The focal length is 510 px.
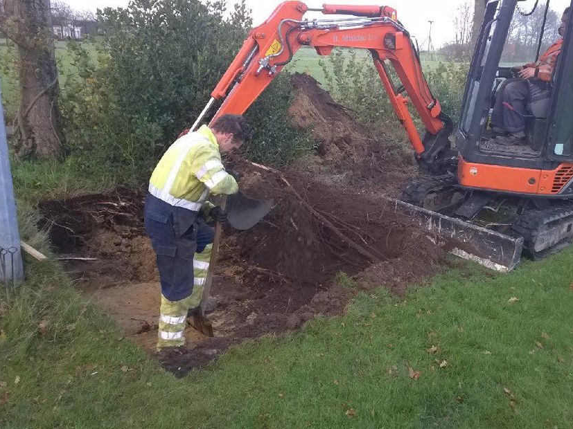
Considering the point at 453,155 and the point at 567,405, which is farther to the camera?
the point at 453,155

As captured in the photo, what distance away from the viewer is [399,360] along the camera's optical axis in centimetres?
404

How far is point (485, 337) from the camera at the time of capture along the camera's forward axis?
14.3 ft

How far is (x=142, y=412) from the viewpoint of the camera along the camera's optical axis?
11.2 ft

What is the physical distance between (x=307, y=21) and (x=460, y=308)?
11.8 feet

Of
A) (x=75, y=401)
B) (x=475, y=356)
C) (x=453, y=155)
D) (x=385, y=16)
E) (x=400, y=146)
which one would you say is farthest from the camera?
(x=400, y=146)

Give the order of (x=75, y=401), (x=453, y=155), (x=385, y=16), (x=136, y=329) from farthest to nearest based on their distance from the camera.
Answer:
(x=453, y=155) > (x=385, y=16) > (x=136, y=329) > (x=75, y=401)

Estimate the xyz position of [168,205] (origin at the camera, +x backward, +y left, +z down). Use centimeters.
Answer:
(-426, 98, -7)

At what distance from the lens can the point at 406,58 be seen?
6.75 m

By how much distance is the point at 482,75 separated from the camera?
6.12m

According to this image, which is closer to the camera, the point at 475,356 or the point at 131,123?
the point at 475,356

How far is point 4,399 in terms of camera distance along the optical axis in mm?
3422

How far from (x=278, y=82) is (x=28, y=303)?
5.13 metres

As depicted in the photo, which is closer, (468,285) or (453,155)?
(468,285)

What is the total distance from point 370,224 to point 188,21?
3801mm

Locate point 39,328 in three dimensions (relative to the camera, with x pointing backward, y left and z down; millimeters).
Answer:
(-3957, 1895, 876)

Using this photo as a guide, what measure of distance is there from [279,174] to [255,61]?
1.38 meters

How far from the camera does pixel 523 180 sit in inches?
241

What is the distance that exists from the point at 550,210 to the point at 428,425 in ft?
13.2

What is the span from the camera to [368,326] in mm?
4493

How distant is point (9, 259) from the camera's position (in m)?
4.27

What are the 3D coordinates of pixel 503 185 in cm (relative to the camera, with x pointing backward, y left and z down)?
(-622, -265, -35)

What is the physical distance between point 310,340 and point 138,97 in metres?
4.24
